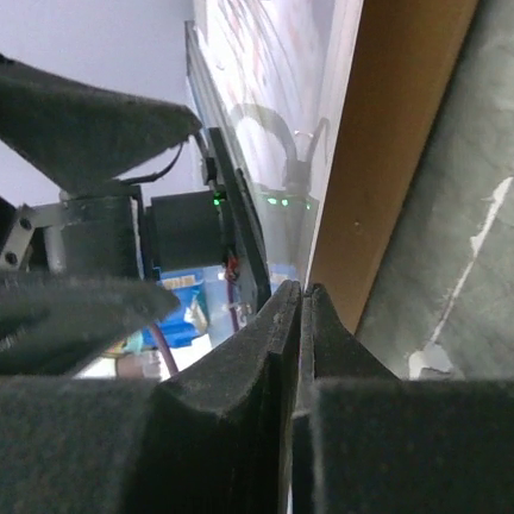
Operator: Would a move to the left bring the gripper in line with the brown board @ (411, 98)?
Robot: nope
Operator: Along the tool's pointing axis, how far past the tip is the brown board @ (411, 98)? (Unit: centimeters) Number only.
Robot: 2.0
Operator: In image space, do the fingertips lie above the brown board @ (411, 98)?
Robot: nope
